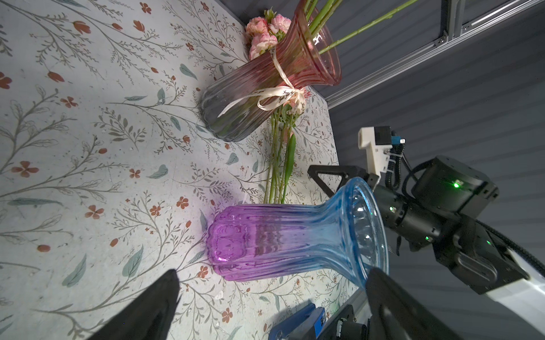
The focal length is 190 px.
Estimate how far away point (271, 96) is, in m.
0.254
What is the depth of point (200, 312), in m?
0.256
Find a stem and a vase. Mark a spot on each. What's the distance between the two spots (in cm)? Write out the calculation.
Stem: at (320, 26), depth ≈ 23.3 cm
Vase: at (265, 241), depth ≈ 21.6 cm
Difference across the image ≈ 24.9 cm
Depth difference = 23.3 - 21.6 = 1.7 cm
Distance = √(difference across the image² + depth difference²) = √(24.9² + 1.7²) = 25.0 cm
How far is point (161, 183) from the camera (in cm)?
25.8
